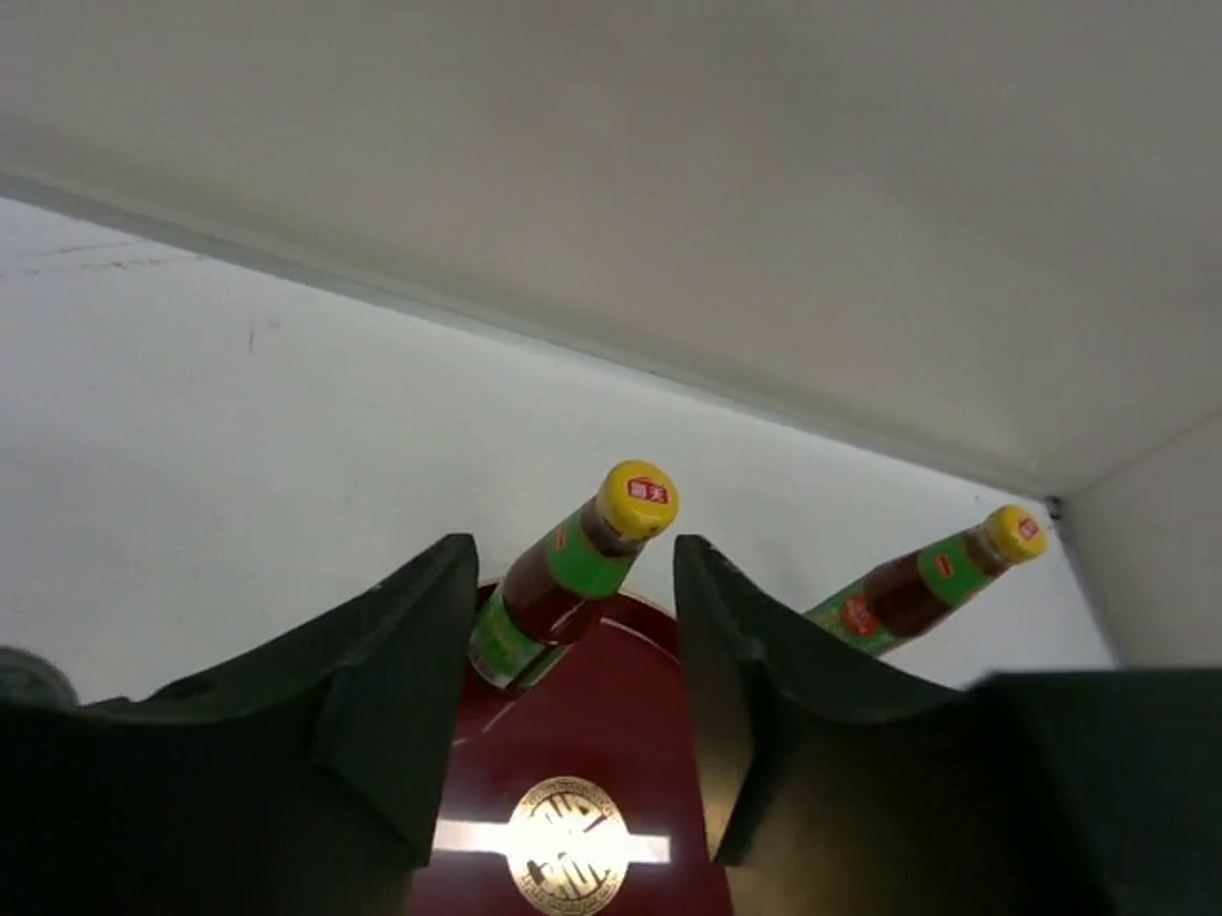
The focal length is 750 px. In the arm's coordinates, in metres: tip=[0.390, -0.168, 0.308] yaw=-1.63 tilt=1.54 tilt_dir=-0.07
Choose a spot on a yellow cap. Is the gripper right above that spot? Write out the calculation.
Yellow cap: pixel (638, 497)
Going straight down, the gripper lands at: (330, 836)
Error right in the picture ≈ 0.069 m
Error up in the picture ≈ 0.098 m
Picture right, in the arm's axes = (cos(yaw), sin(yaw)) = (cos(-1.63), sin(-1.63)) = (-0.059, -0.998)
Picture up, in the arm's axes = (-sin(yaw), cos(yaw)) = (0.998, -0.059)
Move = error right × picture right + error up × picture up = 0.069 × (-0.059, -0.998) + 0.098 × (0.998, -0.059) = (0.094, -0.075) m
Goal = tip + move = (0.390, -0.168) + (0.094, -0.075) = (0.484, -0.243) m
Distance to move = √(0.094² + (-0.075)²) = 0.120 m
Lined up (within 0.02 m)? 0.120 ≥ 0.02, so no
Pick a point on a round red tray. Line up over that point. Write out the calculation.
Round red tray: pixel (569, 800)
Going straight down, the gripper lands at: (330, 836)
Error right in the picture ≈ 0.124 m
Error up in the picture ≈ 0.029 m
Picture right, in the arm's axes = (cos(yaw), sin(yaw)) = (cos(-1.63), sin(-1.63)) = (-0.059, -0.998)
Picture up, in the arm's axes = (-sin(yaw), cos(yaw)) = (0.998, -0.059)
Move = error right × picture right + error up × picture up = 0.124 × (-0.059, -0.998) + 0.029 × (0.998, -0.059) = (0.022, -0.125) m
Goal = tip + move = (0.390, -0.168) + (0.022, -0.125) = (0.412, -0.293) m
Distance to move = √(0.022² + (-0.125)²) = 0.127 m
Already lined up (within 0.02 m)? 0.127 ≥ 0.02, so no
